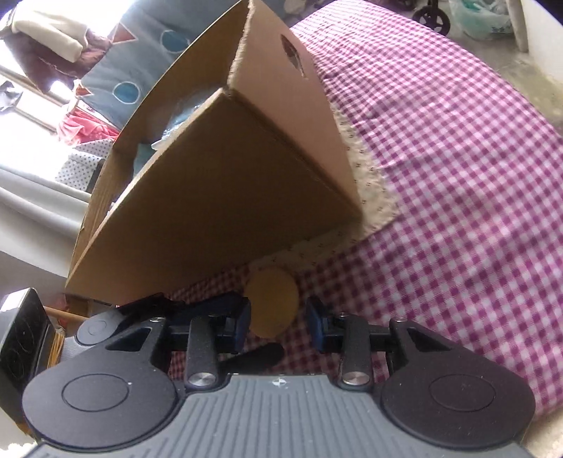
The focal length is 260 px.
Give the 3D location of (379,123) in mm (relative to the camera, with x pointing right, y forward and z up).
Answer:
(75, 175, 88)

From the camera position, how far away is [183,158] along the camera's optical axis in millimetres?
106

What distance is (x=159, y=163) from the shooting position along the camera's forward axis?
10.6cm

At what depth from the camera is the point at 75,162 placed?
42.99 inches

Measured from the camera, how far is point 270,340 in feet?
0.569

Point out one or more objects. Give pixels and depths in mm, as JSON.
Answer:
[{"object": "checked desk", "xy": [457, 148], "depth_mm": 130}]

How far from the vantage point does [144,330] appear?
79 mm

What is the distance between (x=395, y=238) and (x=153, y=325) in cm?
13.0

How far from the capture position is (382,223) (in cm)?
15.0

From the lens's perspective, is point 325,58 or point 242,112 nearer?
point 242,112

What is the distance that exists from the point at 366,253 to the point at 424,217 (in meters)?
0.041

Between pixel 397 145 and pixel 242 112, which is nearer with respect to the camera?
pixel 242 112

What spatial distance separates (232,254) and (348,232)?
8.4 centimetres

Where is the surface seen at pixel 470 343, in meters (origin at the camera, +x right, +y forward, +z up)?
(0.093, 0.097, -0.050)

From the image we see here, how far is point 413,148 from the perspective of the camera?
150mm

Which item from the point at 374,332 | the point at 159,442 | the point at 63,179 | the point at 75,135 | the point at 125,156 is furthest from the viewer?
the point at 75,135

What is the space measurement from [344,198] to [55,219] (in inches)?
48.38

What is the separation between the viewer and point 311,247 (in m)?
0.177
